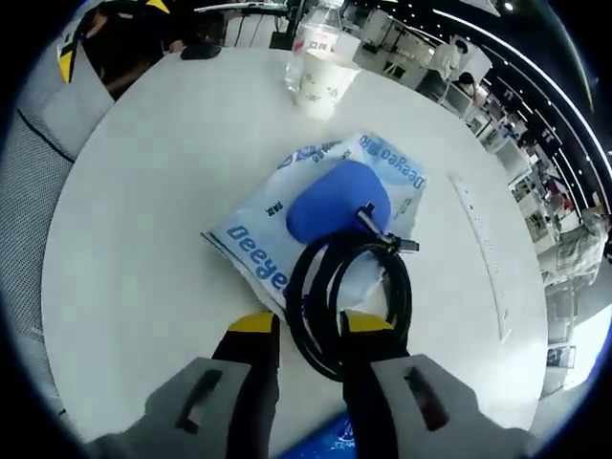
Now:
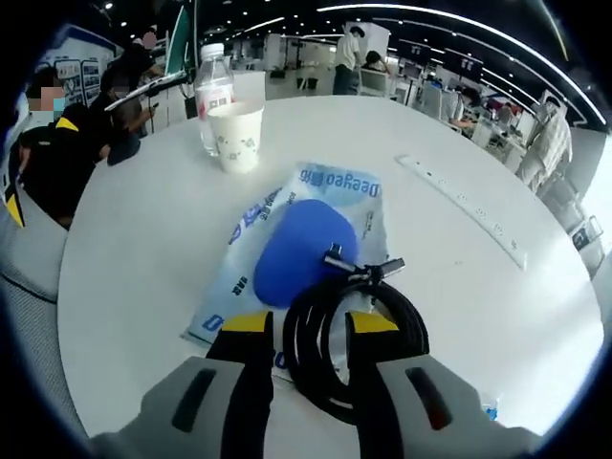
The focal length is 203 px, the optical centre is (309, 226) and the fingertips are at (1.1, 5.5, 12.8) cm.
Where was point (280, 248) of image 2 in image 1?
[322, 191]
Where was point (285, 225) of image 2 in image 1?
[333, 175]
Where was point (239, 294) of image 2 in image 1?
[271, 215]
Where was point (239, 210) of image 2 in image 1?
[296, 144]
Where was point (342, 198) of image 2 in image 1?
[390, 175]
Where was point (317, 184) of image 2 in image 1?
[373, 153]
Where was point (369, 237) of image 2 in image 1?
[400, 219]
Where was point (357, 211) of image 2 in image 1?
[398, 193]
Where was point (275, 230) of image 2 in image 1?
[323, 176]
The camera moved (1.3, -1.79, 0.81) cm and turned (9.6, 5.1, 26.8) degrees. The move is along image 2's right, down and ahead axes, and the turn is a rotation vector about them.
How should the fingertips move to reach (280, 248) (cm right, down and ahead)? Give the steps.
Same point in image 1: (322, 191)
Lens distortion: small
Without the rotation = (322, 191) rotated by (-9.6, -5.1, -26.8) degrees = (295, 226)
Parallax in y = 226 - 248 = -22 px
Pixels from centre = 226 - 226 = 0 px
Depth = (focal length × move down - pixels from centre × move ahead) / parallax = (203 × (-1.79) - 0 × 0.81) / (-22) = (-363.37 - 0) / (-22) = -363.37 / (-22) = 16.5 cm
Right of the camera = (x - centre x) × depth / focal length = (280 - 309) × 16.5 / 203 = -2.4 cm
Down from the camera = (y - centre y) × depth / focal length = (248 - 226) × 16.5 / 203 = 1.8 cm
From the fingertips = (right, down, depth) - fingertips = (-2.4, 1.8, 16.5) - (1.1, 5.5, 12.8) = (-3.5, -3.7, 3.7) cm
If I closed now, would that point be between the fingertips? no
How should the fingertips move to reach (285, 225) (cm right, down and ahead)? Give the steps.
Same point in image 1: (333, 175)
Lens distortion: too large to triangulate
Depth by eye ≈ 17.5 cm
Right of the camera = (x - centre x) × depth / focal length = (285 - 309) × 17.5 / 203 = -2.1 cm
Down from the camera = (y - centre y) × depth / focal length = (225 - 226) × 17.5 / 203 = -0.1 cm
From the fingertips = (right, down, depth) - fingertips = (-2.1, -0.1, 17.5) - (1.1, 5.5, 12.8) = (-3.2, -5.6, 4.7) cm
If I closed now, would that point be between the fingertips? no
